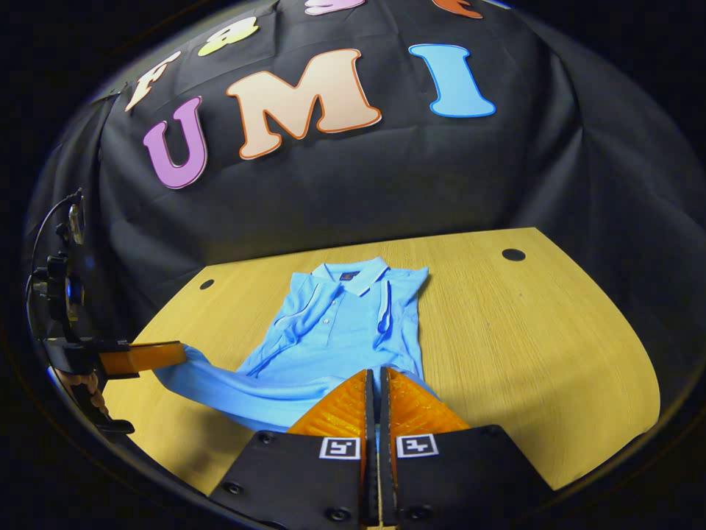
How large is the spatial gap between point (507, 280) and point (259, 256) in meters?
0.67

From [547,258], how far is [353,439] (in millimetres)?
543

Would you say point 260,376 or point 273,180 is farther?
point 273,180

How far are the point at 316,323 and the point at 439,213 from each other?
1.391 ft

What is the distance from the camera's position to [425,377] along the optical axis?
0.26 meters

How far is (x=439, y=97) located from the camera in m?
0.38

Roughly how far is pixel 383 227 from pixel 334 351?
1.280ft

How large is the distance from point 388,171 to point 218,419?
647mm

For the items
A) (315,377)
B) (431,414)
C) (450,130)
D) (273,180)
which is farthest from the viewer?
(273,180)

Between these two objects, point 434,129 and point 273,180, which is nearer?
point 434,129

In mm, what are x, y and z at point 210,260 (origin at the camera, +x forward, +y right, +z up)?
(706, -495, 19)

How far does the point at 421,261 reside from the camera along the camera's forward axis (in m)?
0.50

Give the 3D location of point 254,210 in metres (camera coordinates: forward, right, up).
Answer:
(0.587, -0.272, 0.167)

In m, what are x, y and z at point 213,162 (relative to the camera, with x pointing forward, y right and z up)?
(0.476, -0.370, 0.302)

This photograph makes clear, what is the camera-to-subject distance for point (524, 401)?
0.566ft

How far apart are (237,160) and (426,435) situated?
654mm

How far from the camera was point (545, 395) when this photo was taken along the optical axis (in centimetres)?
16.5

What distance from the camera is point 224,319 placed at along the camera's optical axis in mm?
466

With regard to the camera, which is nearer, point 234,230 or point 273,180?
point 273,180

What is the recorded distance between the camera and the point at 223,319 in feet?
1.53

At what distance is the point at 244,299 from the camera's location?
519mm

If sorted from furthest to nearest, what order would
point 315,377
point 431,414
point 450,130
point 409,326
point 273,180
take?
point 273,180 → point 450,130 → point 409,326 → point 315,377 → point 431,414

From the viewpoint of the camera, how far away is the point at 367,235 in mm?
619
